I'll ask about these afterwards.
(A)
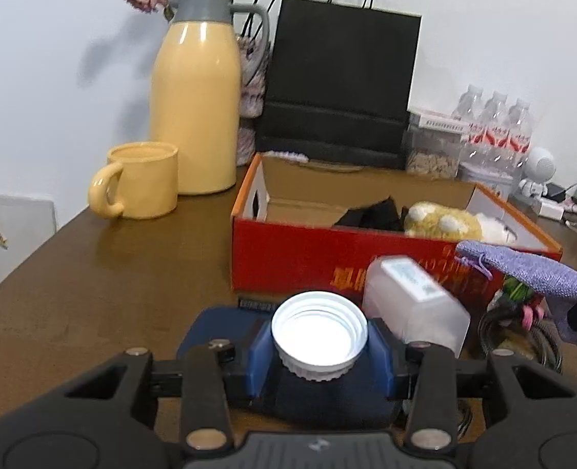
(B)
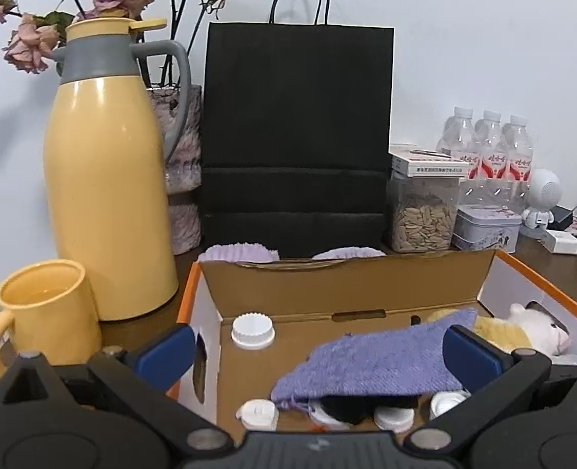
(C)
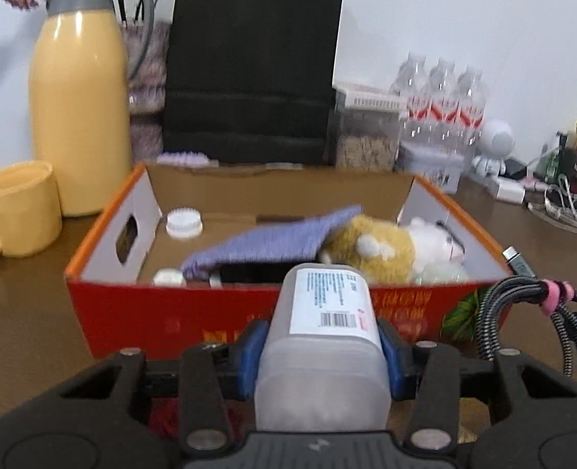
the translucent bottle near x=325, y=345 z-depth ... 4.1 in
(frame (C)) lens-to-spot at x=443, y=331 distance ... 10.4 in
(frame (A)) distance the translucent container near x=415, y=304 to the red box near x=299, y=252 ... 4.5 in
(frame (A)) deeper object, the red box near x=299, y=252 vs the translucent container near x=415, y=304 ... the red box
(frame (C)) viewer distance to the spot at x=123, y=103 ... 16.9 in
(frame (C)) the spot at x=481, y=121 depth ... 25.2 in
